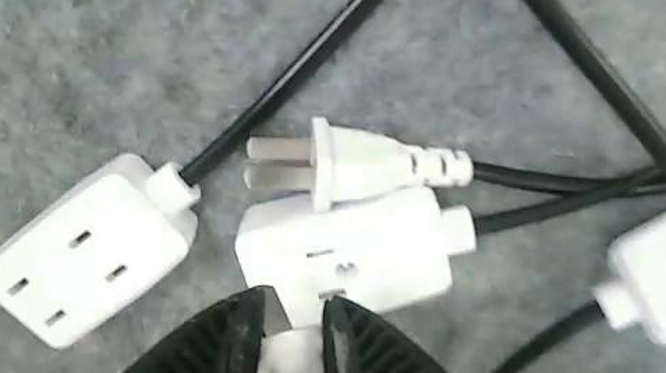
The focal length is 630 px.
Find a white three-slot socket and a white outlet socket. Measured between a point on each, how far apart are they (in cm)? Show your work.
White three-slot socket: pixel (88, 244), depth ~ 14.9 cm
White outlet socket: pixel (346, 254), depth ~ 15.1 cm
Difference across the image ~ 6.1 cm
Depth difference = 15.1 - 14.9 = 0.2 cm
Straight-line distance = sqrt(difference across the image**2 + depth difference**2) = sqrt(6.1**2 + 0.2**2) = 6.1 cm
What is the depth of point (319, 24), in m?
0.145
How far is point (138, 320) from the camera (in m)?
0.182
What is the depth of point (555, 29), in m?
0.145
